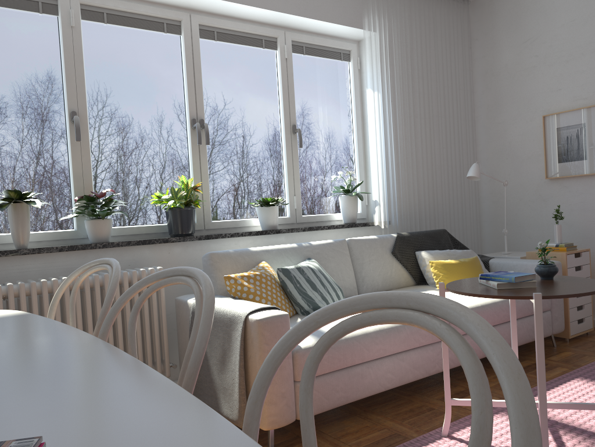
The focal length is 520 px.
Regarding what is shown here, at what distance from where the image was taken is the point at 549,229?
432cm

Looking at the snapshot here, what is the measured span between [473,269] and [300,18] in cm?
217

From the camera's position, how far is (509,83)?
4530 millimetres

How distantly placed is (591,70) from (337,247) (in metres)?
2.46

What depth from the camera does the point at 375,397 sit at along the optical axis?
9.25 ft

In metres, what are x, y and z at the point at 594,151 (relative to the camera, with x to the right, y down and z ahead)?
(2.27, -0.62, 3.95)

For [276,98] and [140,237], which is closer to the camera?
[140,237]

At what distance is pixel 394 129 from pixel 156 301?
92.6 inches

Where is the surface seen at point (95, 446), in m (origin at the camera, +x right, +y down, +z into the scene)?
(-0.22, 0.24, 0.57)

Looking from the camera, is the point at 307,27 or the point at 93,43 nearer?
the point at 93,43

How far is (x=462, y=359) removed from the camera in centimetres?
48

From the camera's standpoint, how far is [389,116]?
410 centimetres

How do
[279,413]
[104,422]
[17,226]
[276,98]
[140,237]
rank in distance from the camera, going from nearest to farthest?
[104,422] < [279,413] < [17,226] < [140,237] < [276,98]

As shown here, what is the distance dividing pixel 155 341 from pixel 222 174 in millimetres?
1292

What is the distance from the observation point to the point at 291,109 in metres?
3.92

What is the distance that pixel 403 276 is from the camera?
12.1 ft

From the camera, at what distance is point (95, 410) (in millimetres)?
687

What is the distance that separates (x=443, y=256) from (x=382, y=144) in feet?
3.28

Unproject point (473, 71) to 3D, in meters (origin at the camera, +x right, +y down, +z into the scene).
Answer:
(1.65, -1.50, 4.82)

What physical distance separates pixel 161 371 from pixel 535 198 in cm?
336

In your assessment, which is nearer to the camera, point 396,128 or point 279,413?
point 279,413

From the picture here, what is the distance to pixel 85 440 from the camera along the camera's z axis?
23.2 inches

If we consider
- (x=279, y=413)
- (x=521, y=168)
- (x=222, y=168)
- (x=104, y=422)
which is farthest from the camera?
(x=521, y=168)
